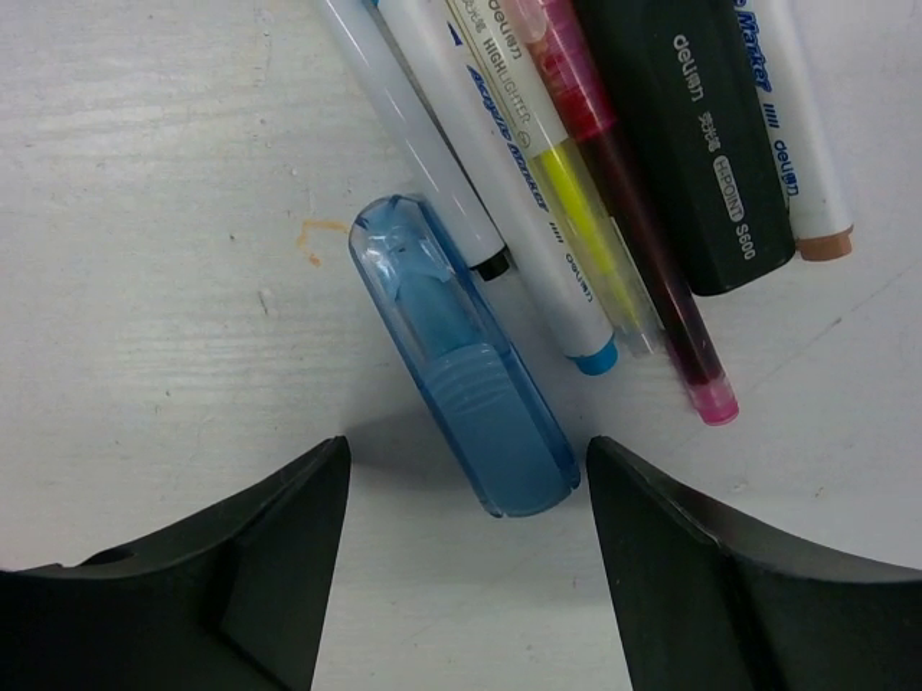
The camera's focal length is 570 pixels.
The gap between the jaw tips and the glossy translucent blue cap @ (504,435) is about 2 centimeters.
